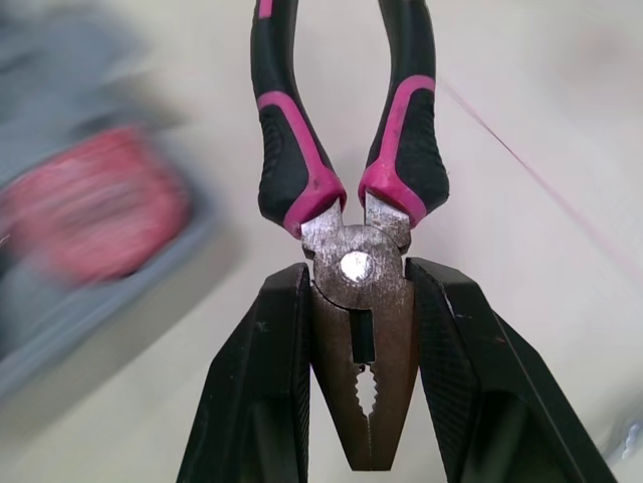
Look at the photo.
<question>Which of these two is further from the camera: the spot at pixel (30, 216), the spot at pixel (424, 146)? Reply in plain English.</question>
<answer>The spot at pixel (30, 216) is further away.</answer>
<question>Which of these two is further from the camera: the spot at pixel (295, 169), the spot at pixel (128, 358)? Reply in plain English.</question>
<answer>The spot at pixel (128, 358) is further away.</answer>
<question>How far into the scene is the spot at pixel (421, 324), counting from the camera? Reply in plain English.</question>
<answer>It's 8.5 centimetres away.</answer>
<question>How far does the spot at pixel (377, 401) lie from the point of view of this shot? Reply in plain English.</question>
<answer>Depth: 8.7 centimetres.</answer>
<question>Estimate the distance from the camera to the spot at pixel (260, 83). Reply in plain English.</question>
<answer>Depth: 10.1 centimetres.</answer>
<question>Distance of the spot at pixel (424, 146) relative to the spot at pixel (260, 83)? Reply in plain English.</question>
<answer>I get 4.5 centimetres.</answer>
